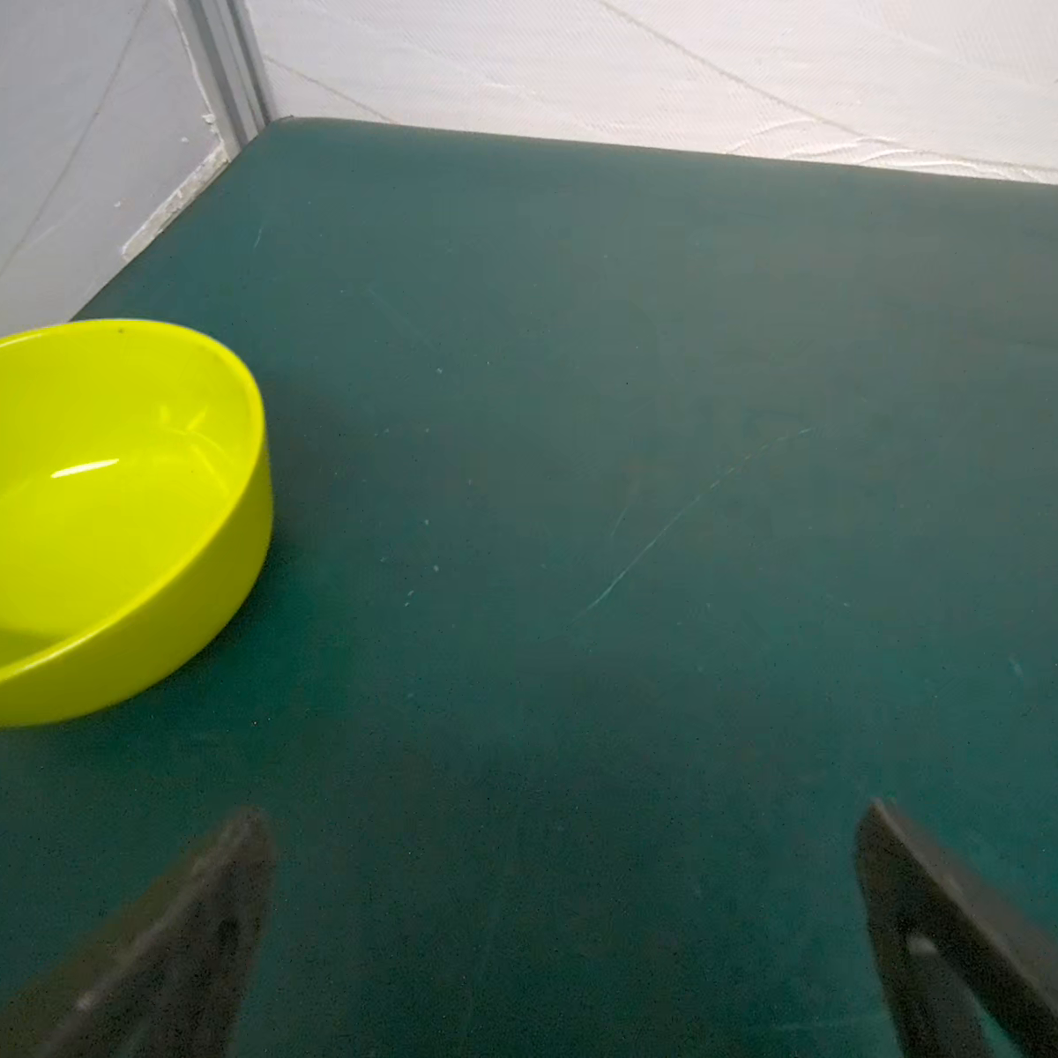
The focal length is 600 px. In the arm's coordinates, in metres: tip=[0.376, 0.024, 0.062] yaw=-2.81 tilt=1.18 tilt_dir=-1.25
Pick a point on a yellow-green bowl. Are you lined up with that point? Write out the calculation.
Yellow-green bowl: pixel (4, 545)
Spot straight below the gripper: (560, 908)
Gap right in the image ≈ -0.171 m
Gap up in the image ≈ 0.088 m
Image right, in the arm's axes = (cos(yaw), sin(yaw)) = (cos(-2.81), sin(-2.81)) = (-0.946, -0.326)
Image up, in the arm's axes = (-sin(yaw), cos(yaw)) = (0.326, -0.946)
Move = gap right × image right + gap up × image up = -0.171 × (-0.946, -0.326) + 0.088 × (0.326, -0.946) = (0.190, -0.028) m
Target = tip + move = (0.376, 0.024) + (0.190, -0.028) = (0.566, -0.004) m
Length of the move = √(0.190² + (-0.028)²) = 0.192 m
Lined up (within 0.02 m)? 0.192 ≥ 0.02, so no
